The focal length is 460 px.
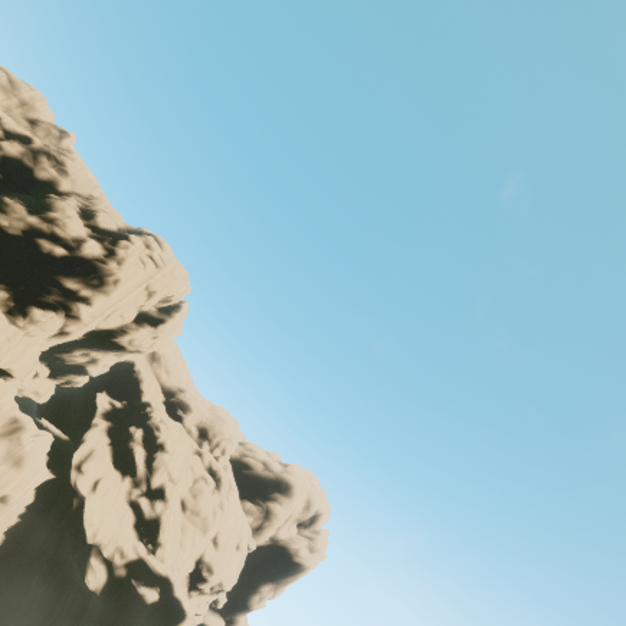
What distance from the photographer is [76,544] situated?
36.5 metres

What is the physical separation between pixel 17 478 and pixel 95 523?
8645 mm

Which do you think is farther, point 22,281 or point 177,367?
point 177,367

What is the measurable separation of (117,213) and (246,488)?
4791 cm

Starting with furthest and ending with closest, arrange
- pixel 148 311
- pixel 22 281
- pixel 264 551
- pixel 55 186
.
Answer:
pixel 264 551
pixel 148 311
pixel 55 186
pixel 22 281

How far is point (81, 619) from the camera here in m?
35.0

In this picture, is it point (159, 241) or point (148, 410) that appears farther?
point (148, 410)

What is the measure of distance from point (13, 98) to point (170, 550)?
49.1 meters

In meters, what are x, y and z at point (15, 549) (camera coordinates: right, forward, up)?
(-24.94, 34.34, -19.79)

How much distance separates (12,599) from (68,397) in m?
27.4

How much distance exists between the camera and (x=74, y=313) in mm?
36229

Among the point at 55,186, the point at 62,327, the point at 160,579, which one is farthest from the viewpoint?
the point at 55,186

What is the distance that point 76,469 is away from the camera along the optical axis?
134 ft

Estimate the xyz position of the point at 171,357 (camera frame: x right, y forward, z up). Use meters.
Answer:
(-22.31, 69.47, -7.19)

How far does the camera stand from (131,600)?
118ft

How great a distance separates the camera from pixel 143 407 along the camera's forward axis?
57.4m

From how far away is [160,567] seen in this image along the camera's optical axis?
39424 mm

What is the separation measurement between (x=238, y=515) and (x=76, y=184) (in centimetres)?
4181

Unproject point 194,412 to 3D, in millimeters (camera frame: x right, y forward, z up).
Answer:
(-17336, 64212, -14592)

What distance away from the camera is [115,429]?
5084 cm

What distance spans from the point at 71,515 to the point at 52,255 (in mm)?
23278

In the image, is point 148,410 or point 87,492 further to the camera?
point 148,410

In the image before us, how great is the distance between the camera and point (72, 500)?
127 feet
